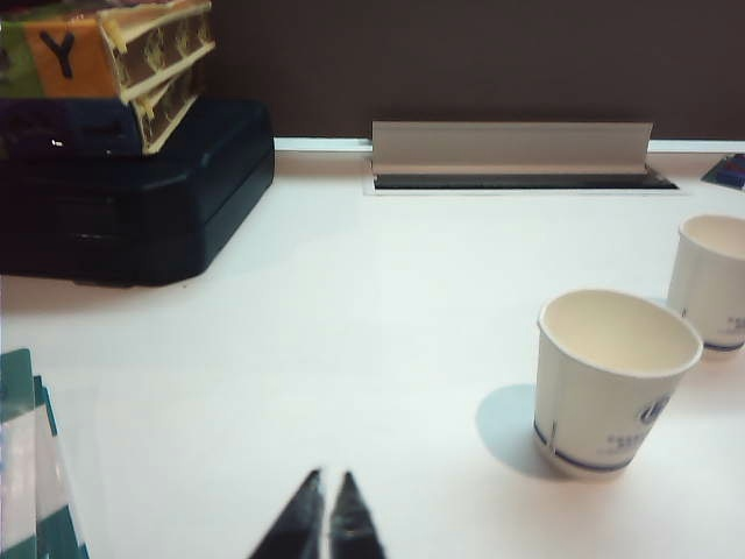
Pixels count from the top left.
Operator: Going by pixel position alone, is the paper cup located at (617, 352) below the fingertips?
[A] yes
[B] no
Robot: [B] no
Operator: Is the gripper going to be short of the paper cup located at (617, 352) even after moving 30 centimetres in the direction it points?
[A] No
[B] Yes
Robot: [A] No
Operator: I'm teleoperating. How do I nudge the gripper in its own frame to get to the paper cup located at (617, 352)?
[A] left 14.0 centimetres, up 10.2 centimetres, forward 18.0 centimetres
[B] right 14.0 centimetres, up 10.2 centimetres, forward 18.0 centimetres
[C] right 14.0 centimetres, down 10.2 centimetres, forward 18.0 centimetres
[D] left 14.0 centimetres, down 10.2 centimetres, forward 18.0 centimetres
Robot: [C] right 14.0 centimetres, down 10.2 centimetres, forward 18.0 centimetres
